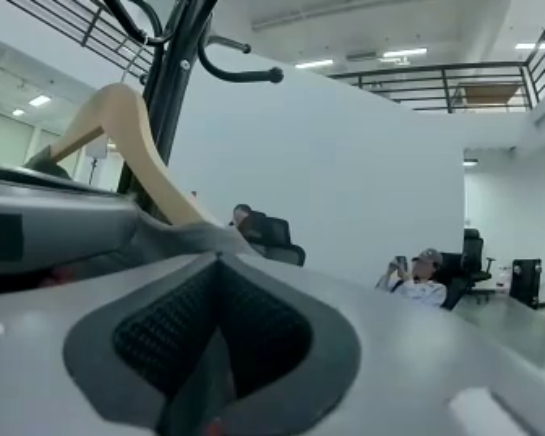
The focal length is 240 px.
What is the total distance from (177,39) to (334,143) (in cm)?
220.4

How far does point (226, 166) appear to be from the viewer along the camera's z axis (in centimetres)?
237.1

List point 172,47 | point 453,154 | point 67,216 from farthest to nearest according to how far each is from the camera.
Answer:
1. point 453,154
2. point 172,47
3. point 67,216

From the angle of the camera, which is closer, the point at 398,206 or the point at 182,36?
the point at 182,36

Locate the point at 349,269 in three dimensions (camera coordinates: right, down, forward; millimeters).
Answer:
(640, 446, 2144)

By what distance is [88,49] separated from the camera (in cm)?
232.7

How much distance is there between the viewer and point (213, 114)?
7.995 ft

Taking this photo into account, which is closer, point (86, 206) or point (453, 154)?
point (86, 206)

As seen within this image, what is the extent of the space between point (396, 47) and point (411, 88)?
2.040 metres

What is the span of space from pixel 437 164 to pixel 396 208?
0.557 meters

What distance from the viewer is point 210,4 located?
19.8cm

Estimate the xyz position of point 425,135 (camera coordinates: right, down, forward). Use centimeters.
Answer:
(147.6, -68.0, 210.5)

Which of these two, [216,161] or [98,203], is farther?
[216,161]

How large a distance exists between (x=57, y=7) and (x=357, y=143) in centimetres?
424.8

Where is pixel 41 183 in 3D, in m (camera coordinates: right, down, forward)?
(-0.128, -0.009, 0.102)

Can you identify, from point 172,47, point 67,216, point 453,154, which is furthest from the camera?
point 453,154

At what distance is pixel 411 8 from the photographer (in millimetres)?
3742

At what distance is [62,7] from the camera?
1.673 m

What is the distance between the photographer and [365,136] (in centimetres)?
220.7

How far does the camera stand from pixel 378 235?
2.131 meters

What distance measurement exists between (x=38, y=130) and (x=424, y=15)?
8.659 metres

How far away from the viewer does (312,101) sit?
231.5 centimetres

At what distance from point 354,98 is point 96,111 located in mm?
2584
